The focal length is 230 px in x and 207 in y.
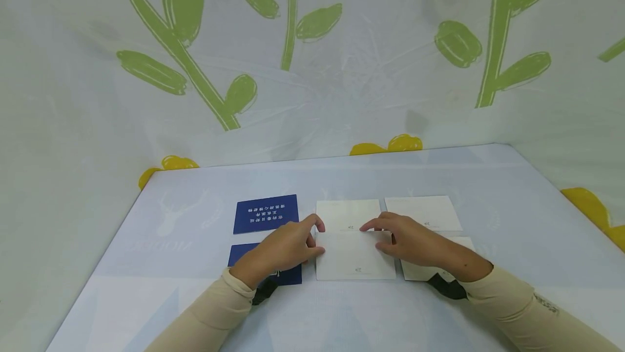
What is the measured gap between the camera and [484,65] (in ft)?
1.601

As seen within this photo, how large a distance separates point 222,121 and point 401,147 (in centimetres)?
47.0

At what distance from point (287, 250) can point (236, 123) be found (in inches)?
14.20

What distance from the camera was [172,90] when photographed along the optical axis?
480 mm

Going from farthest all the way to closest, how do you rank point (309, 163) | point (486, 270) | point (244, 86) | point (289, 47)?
1. point (309, 163)
2. point (244, 86)
3. point (289, 47)
4. point (486, 270)

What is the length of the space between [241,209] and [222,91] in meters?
0.293

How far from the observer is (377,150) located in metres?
0.632

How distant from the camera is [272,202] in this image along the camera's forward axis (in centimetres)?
54.3

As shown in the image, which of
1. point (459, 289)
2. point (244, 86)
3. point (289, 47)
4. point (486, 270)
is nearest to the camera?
point (486, 270)

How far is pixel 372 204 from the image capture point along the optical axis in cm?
52.0

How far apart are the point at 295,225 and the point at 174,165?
444 mm

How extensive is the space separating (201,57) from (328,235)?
0.449m

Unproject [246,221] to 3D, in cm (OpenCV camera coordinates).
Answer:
(-15.1, 11.4, 51.1)

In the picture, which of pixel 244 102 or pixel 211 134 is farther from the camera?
pixel 211 134

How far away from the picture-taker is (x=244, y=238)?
18.99 inches

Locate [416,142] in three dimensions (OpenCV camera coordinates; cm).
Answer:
(27.7, -9.8, 62.4)

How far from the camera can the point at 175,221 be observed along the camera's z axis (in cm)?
52.2

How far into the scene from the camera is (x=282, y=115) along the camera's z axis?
1.785ft

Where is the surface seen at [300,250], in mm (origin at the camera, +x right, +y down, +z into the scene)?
(-22, 136, 373)

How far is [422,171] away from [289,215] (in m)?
0.349

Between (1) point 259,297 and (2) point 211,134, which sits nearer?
(1) point 259,297

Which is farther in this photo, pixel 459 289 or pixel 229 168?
pixel 229 168

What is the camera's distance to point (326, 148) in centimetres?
61.3
